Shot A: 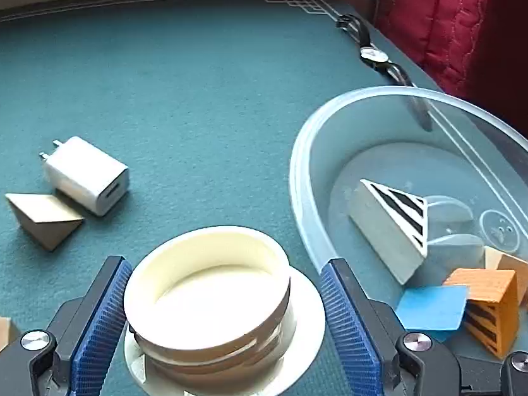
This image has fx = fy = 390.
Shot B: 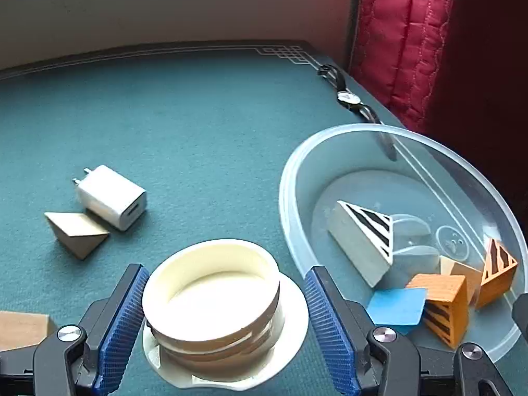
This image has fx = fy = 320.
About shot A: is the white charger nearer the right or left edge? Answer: Left
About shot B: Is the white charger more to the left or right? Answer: Left
